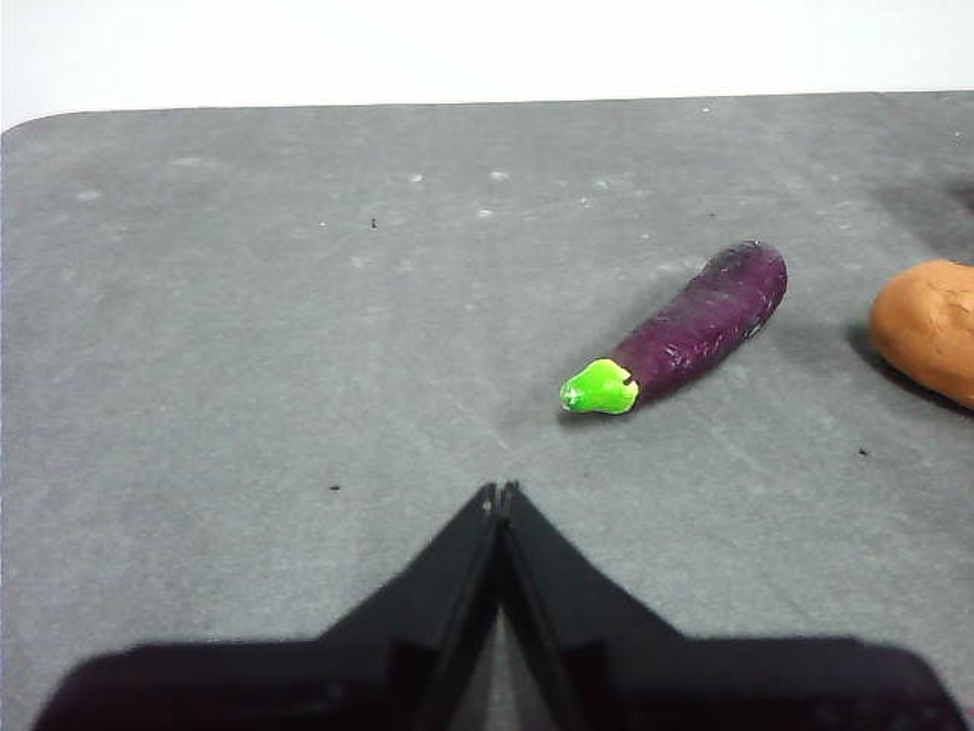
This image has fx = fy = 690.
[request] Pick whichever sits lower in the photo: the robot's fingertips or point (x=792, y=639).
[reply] point (x=792, y=639)
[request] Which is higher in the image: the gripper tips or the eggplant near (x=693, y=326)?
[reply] the eggplant near (x=693, y=326)
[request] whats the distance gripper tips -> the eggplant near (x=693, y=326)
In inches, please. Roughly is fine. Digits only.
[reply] 8
